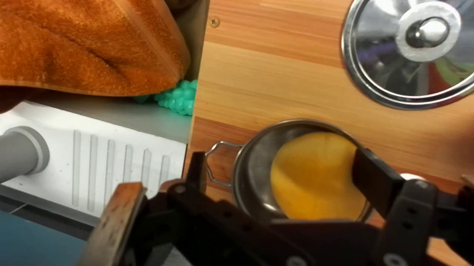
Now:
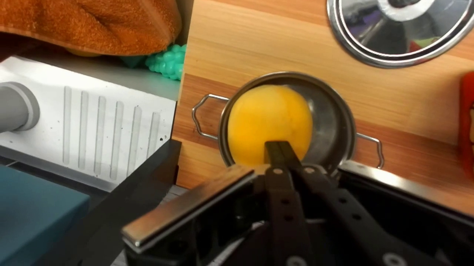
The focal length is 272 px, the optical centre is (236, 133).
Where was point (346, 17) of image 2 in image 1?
[361, 58]
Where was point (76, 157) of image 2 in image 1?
[85, 200]
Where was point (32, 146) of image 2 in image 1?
[42, 188]
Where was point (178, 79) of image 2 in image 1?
[188, 115]
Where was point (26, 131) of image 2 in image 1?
[36, 174]
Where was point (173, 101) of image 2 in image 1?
[183, 144]
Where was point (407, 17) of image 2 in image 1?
[429, 58]
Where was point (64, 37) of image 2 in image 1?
[74, 83]
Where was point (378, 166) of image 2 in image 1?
hidden
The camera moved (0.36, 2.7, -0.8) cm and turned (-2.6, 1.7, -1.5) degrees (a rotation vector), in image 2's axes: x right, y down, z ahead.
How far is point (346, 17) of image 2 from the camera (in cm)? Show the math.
Match in image 1: (361, 58)
Lens distortion: small
Corrected for the turn = (361, 58) rotated by (2.6, -1.7, 1.5) degrees = (355, 49)
Disparity in y = 49 - 17 = 32 px
Pixels from centre = 49 - 133 = -84 px
Depth = (focal length * move down - pixels from centre * move ahead) / disparity = (272 * 2.7 - (-84) * (-0.8)) / 32 = (734.4 - 67.2) / 32 = 667.2 / 32 = 20.9 cm
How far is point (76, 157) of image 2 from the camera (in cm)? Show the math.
Match in image 1: (85, 200)
Lens distortion: small
Corrected for the turn = (85, 200) rotated by (2.6, -1.7, 1.5) degrees = (74, 184)
Disparity in y = 184 - 157 = 27 px
Pixels from centre = 184 - 133 = 51 px
Depth = (focal length * move down - pixels from centre * move ahead) / disparity = (272 * 2.7 - 51 * (-0.8)) / 27 = (734.4 - (-40.8)) / 27 = 775.2 / 27 = 28.7 cm
